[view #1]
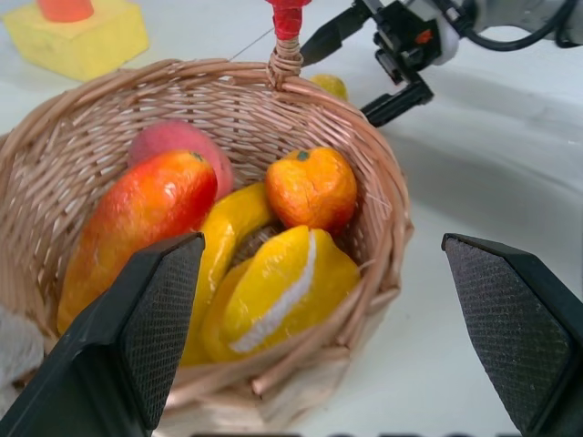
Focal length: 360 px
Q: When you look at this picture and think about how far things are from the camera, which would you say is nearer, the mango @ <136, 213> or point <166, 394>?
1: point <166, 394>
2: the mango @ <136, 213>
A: 1
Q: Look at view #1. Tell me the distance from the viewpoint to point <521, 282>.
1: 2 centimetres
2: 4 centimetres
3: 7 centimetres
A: 3
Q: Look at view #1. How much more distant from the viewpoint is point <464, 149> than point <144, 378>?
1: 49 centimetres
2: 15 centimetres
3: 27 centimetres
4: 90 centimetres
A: 3
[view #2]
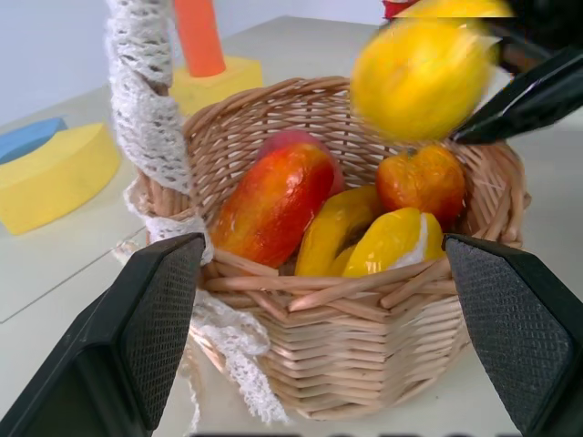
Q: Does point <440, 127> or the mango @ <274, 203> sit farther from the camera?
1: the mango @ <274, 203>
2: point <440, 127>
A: 1
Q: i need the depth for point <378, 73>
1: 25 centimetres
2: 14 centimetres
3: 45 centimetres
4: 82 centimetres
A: 2
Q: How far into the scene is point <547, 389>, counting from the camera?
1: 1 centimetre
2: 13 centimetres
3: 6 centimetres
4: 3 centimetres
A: 3
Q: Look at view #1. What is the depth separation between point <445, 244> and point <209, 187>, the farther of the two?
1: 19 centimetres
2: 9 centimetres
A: 2
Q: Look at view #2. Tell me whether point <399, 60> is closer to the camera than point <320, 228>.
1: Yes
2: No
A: 1
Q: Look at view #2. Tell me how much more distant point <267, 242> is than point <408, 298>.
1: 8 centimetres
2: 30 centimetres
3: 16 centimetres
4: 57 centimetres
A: 1
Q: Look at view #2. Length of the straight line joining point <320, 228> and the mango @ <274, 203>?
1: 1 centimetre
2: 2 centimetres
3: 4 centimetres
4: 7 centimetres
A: 3
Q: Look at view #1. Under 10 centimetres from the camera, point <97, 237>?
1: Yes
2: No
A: 2
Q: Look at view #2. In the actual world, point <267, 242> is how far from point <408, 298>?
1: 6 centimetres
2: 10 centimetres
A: 2
